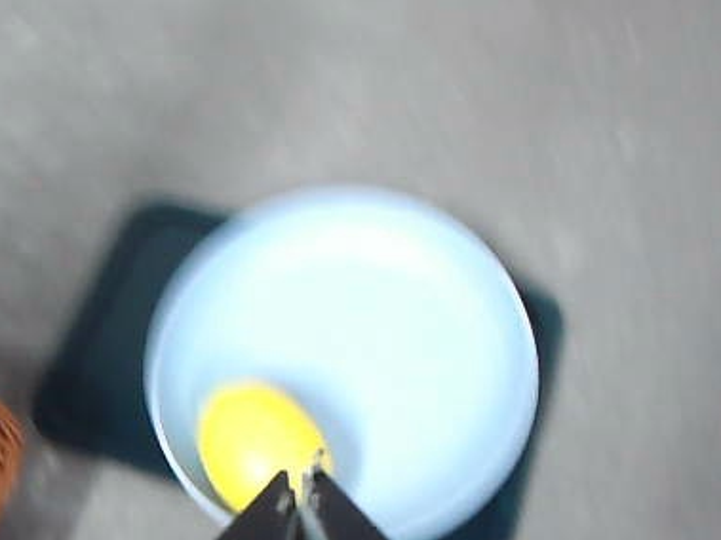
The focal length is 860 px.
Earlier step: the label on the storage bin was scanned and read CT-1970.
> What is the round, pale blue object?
A bowl or deep plate
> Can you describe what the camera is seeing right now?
A pale blue bowl or deep plate sits on a dark, rounded-corner tray or mat, with a rounded yellow object, possibly a lemon, inside it. The surface underneath is grey, and part of something orange-brown shows at the left edge. The tips of a dark gripper are visible at the bottom, and the picture is blurry.
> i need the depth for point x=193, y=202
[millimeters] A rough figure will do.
Approx. 524 mm
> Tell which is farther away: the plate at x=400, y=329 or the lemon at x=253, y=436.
The plate
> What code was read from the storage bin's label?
CT-1970
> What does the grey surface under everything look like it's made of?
Possibly fabric or carpet; it's too blurry to be sure
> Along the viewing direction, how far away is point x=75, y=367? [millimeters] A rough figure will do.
Approx. 471 mm
